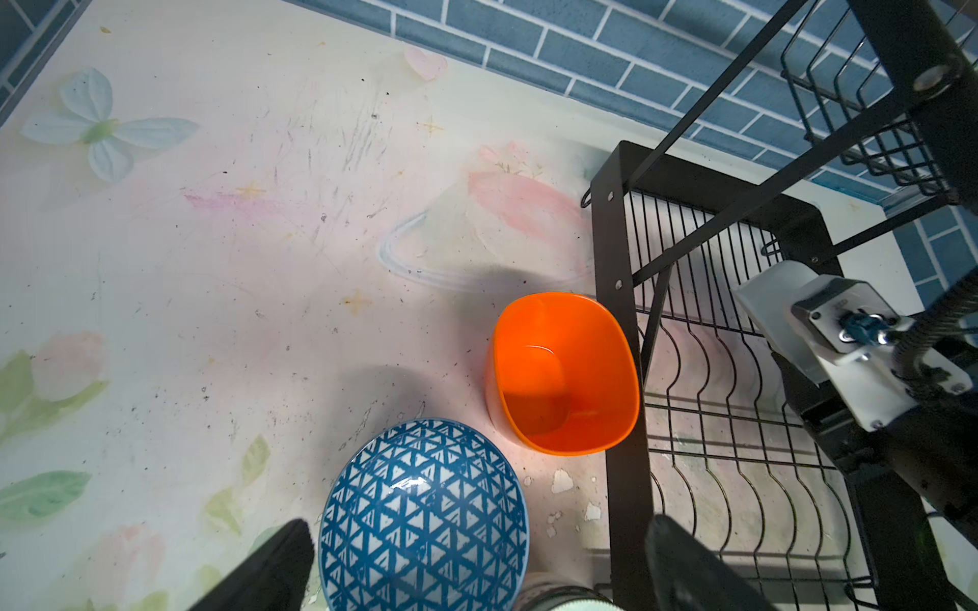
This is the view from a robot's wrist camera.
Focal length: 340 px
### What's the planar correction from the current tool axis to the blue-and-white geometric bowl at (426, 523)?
3.6 cm to the left and 13.1 cm down.

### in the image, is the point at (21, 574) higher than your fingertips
No.

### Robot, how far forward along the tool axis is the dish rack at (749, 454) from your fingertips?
19.1 cm.

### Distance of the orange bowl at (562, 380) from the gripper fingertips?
24.6 cm.

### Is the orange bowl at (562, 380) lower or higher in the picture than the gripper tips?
Higher.

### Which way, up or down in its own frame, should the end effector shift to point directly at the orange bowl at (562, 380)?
Down.

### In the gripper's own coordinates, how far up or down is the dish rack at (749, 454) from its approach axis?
17.5 cm down.

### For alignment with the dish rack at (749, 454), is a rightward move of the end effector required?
Yes.

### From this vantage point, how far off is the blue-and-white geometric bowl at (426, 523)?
23.6 cm.

